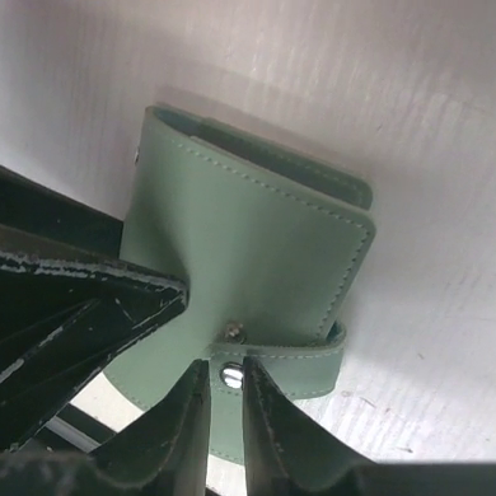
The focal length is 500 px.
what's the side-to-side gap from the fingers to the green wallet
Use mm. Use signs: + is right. 11
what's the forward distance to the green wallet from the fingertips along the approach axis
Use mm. 30
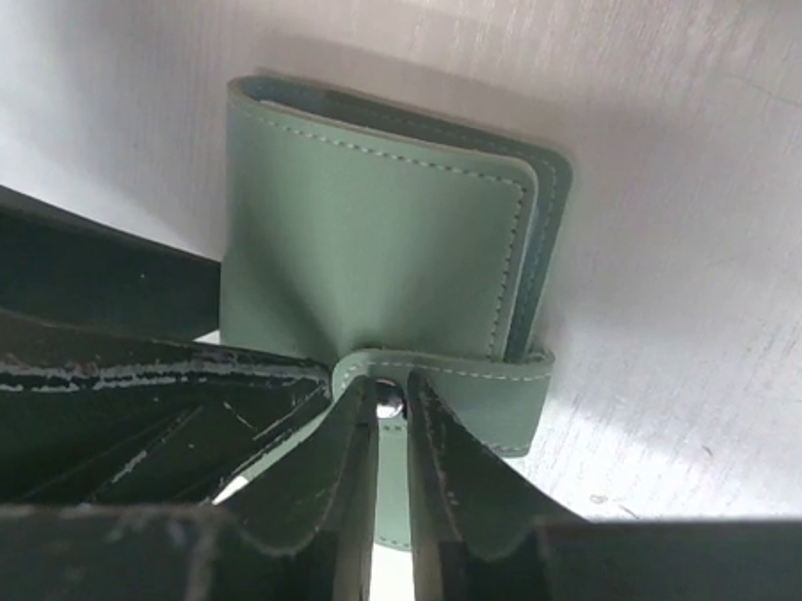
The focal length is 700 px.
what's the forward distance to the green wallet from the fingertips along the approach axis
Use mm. 20
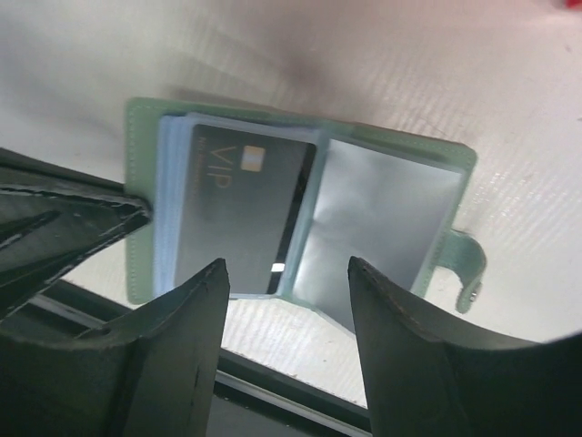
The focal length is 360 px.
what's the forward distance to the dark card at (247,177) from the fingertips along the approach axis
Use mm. 33
